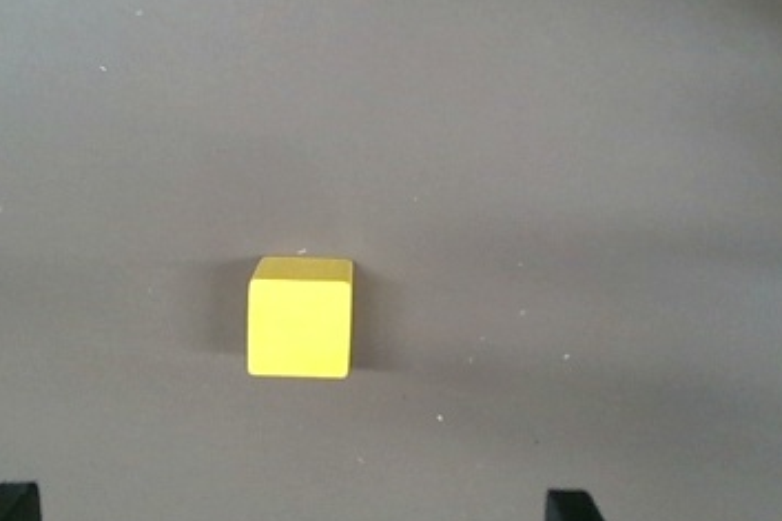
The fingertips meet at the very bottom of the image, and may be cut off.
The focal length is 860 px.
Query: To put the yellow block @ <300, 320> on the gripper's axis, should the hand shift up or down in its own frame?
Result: down
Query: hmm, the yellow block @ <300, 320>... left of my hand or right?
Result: left
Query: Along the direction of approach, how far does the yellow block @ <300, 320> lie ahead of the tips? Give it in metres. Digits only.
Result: 0.252
